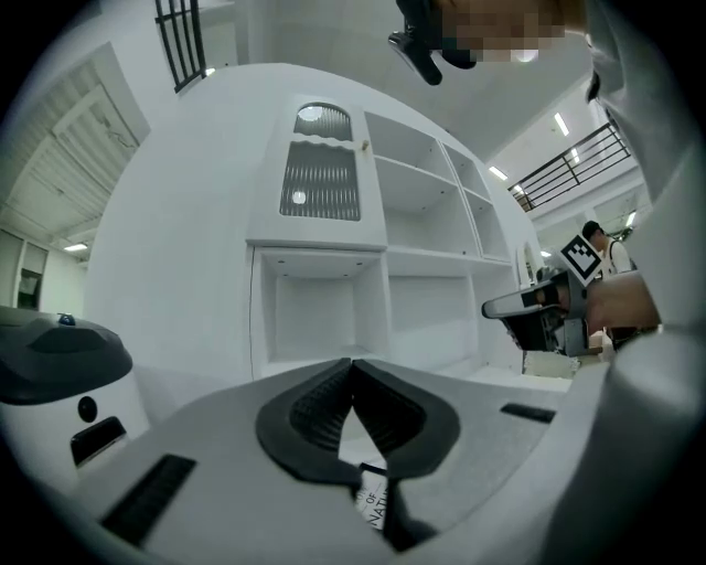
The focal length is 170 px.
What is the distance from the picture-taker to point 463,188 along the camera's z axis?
579mm

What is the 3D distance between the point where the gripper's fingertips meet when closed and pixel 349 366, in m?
0.016

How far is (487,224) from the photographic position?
27.47 inches

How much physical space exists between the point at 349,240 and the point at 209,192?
2.028 feet

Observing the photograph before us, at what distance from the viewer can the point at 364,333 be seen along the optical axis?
0.474 m

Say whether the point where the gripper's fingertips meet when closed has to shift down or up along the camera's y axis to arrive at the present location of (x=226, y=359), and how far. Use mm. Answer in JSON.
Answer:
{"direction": "down", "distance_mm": 195}

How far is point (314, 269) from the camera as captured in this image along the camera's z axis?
447 mm

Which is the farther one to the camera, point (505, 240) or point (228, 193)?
point (505, 240)

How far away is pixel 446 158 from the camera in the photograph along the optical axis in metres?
0.602

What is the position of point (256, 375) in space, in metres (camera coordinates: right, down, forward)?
(-0.174, 0.176, 0.255)

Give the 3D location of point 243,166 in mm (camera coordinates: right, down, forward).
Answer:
(-447, -469, 534)

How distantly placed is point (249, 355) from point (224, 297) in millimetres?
303

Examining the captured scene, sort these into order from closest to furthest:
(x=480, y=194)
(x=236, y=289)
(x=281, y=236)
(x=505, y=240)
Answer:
(x=281, y=236), (x=236, y=289), (x=505, y=240), (x=480, y=194)

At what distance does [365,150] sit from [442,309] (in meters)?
0.727

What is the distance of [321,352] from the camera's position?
513mm

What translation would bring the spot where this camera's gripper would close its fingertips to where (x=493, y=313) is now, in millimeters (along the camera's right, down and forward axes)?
(190, -6, 79)

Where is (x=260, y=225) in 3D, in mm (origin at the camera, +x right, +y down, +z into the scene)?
(-179, -107, 296)

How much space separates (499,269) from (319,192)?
0.843m

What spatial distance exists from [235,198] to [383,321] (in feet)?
2.150

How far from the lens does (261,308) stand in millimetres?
313

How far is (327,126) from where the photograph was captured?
414 millimetres

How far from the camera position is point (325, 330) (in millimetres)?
545

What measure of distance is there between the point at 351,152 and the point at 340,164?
0.070 meters

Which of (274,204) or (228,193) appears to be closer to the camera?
(274,204)

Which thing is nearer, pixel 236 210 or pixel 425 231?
pixel 236 210

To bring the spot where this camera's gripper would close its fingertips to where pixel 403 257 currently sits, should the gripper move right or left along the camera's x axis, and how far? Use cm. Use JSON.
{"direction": "right", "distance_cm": 13.1}

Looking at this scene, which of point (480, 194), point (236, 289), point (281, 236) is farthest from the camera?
point (480, 194)
